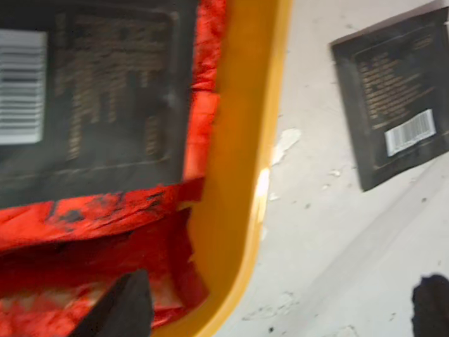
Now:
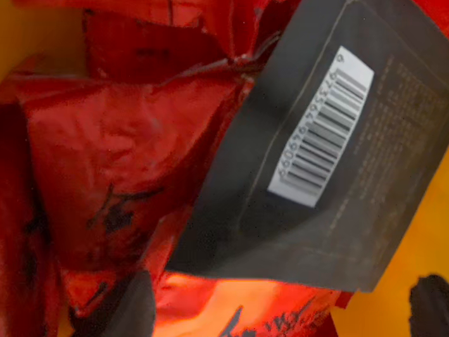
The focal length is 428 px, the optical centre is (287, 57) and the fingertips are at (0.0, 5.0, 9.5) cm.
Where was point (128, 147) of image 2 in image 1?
out of view
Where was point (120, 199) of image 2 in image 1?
out of view
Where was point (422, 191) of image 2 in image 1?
[187, 95]
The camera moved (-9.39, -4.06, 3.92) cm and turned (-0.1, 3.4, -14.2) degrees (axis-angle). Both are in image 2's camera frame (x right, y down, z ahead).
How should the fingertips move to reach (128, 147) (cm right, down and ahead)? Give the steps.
In image 1: out of view, so can't triangulate
Estimated depth ≈ 8.5 cm
Right of the camera = (x − centre x) × depth / focal length = (128 − 287) × 8.5 / 428 = -3.2 cm
Down from the camera = (y − centre y) × depth / focal length = (147 − 57) × 8.5 / 428 = 1.8 cm
From the fingertips = (right, down, depth) − fingertips = (-3.2, 1.8, 8.5) − (0.0, 5.0, 9.5) = (-3.2, -3.2, -1.0) cm
Would the fingertips close on that exact spot? no
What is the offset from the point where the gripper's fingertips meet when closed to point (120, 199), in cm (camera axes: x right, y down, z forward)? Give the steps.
In image 1: out of view, so can't triangulate
Estimated depth ≈ 8.9 cm
Right of the camera ≈ -3.5 cm
Down from the camera ≈ 2.8 cm
From the fingertips = (right, down, depth) − fingertips = (-3.5, 2.8, 8.9) − (0.0, 5.0, 9.5) = (-3.5, -2.2, -0.6) cm
Would the fingertips close on that exact spot? no
